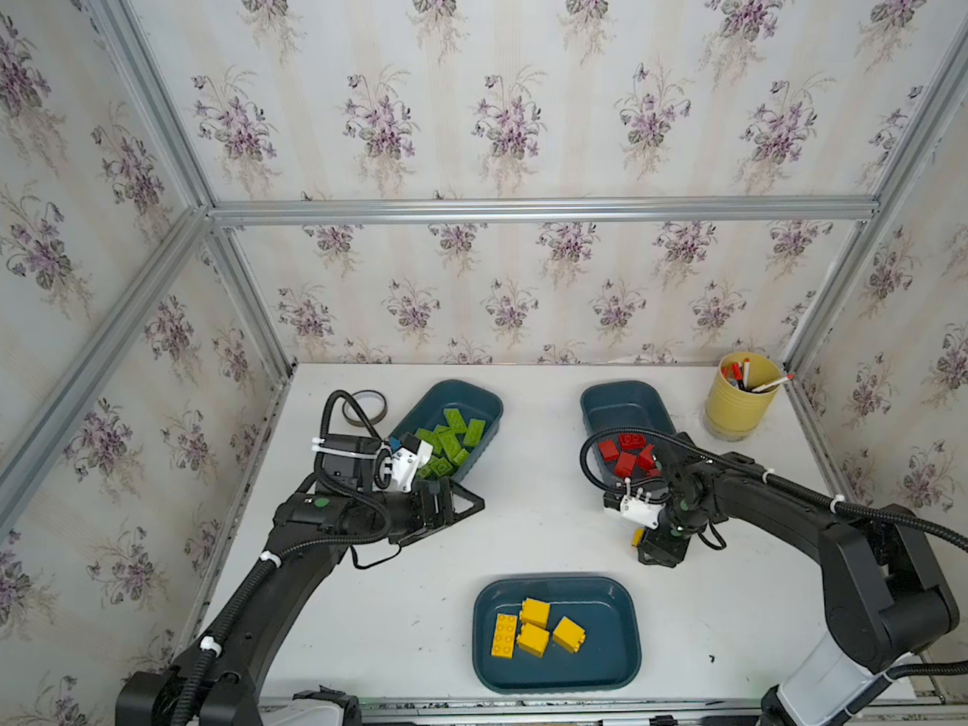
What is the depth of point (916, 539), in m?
0.492
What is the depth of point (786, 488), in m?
0.597
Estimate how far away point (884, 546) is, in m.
0.525
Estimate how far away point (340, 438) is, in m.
0.646
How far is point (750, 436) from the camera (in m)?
1.113
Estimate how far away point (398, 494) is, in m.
0.715
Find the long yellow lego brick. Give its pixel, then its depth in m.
(505, 627), 0.847 m
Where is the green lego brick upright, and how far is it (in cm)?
(472, 435), 109.5 cm
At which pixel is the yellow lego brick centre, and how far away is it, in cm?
(534, 610), 85.1 cm
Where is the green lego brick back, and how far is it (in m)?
(453, 416), 1.122 m
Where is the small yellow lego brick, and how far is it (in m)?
(533, 639), 0.822 m
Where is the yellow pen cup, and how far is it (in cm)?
(731, 410), 102.5 cm
